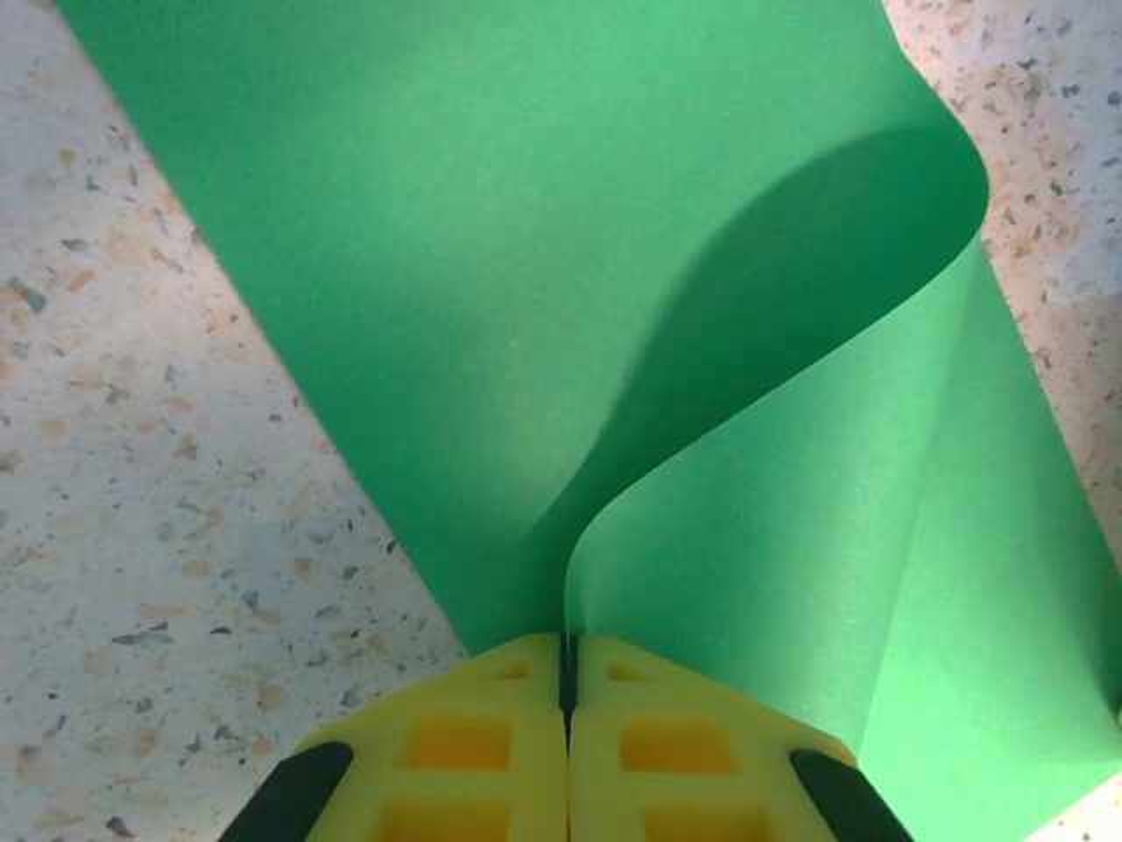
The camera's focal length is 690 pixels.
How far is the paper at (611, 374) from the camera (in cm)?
9.8
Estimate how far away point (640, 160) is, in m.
0.090
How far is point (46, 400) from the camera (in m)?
0.081
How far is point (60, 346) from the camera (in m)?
0.081
